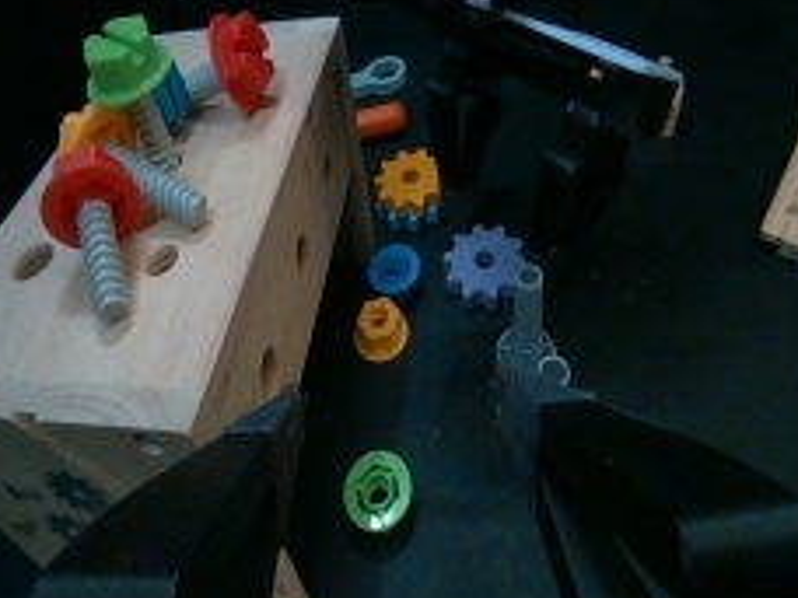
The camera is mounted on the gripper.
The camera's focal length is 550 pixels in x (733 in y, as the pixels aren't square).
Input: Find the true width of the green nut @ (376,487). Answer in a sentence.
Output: For the green nut @ (376,487), the width is 3.3 centimetres.
